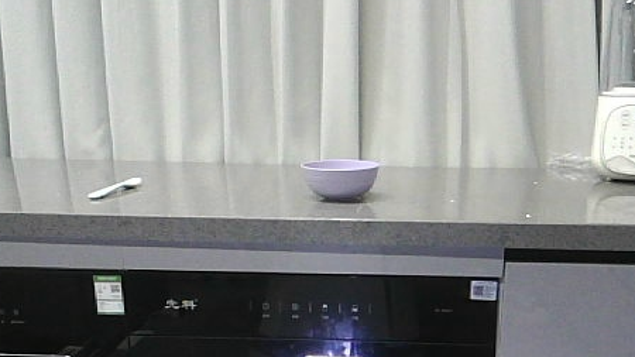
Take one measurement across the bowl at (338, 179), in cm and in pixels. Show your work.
Real size ≈ 11.4 cm
Opposite edges: (305, 179), (374, 179)
Size in the image = 374 - 305 = 69 px
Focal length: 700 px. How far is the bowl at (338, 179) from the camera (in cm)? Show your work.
Distance from the camera = focal length * real size / size in the image = 700 * 11.4 / 69 = 115.7 cm
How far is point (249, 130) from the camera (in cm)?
165.8
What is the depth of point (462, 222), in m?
1.026
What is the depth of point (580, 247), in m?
1.024
